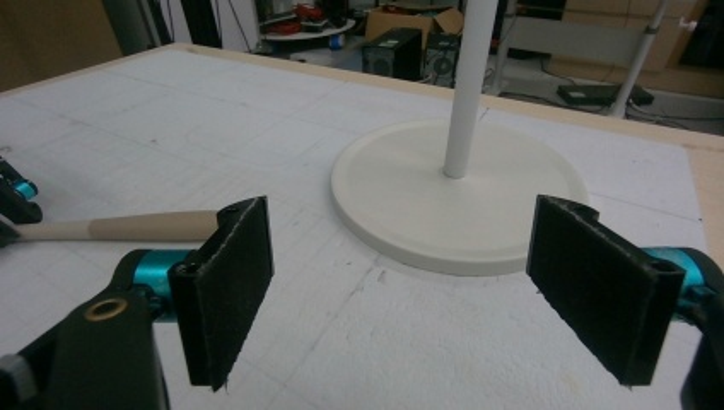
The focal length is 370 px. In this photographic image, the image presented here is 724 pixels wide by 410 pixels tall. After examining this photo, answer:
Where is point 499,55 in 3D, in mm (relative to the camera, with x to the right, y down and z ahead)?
(709, -768, 1908)

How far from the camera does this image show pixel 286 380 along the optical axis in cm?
18.9

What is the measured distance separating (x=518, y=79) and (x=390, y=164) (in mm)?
2349

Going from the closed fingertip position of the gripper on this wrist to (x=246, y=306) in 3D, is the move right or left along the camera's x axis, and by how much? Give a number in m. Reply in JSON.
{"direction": "left", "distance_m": 0.036}

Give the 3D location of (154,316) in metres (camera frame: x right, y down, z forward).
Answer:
(-0.040, 0.022, 0.071)

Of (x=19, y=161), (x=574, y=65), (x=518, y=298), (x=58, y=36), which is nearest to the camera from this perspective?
(x=518, y=298)

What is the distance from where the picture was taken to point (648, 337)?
2.59 inches

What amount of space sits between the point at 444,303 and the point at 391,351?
4.6cm

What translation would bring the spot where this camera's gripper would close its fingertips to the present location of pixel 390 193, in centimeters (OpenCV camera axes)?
(1.3, -1.5, 18.1)

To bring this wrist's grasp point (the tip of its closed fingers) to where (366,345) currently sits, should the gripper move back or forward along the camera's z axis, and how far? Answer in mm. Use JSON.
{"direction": "forward", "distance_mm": 91}

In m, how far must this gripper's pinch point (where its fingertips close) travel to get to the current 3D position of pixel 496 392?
0.125

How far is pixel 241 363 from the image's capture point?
197mm

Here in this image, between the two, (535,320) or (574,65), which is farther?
(574,65)

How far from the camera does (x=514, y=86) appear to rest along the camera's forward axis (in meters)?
2.248

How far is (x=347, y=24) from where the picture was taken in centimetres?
306.0

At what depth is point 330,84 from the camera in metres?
0.520

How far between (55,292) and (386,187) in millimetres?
237

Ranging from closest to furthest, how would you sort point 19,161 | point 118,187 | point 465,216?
point 465,216 < point 118,187 < point 19,161

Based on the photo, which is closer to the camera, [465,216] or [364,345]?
[364,345]

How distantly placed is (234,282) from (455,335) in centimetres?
16.0

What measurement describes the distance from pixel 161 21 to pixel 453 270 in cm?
147.3

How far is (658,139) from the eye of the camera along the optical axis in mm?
381

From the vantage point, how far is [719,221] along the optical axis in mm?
279

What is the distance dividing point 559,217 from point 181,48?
811mm

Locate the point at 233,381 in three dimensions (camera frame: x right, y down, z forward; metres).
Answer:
(-0.066, 0.091, 0.189)

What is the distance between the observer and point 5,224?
10.64 inches
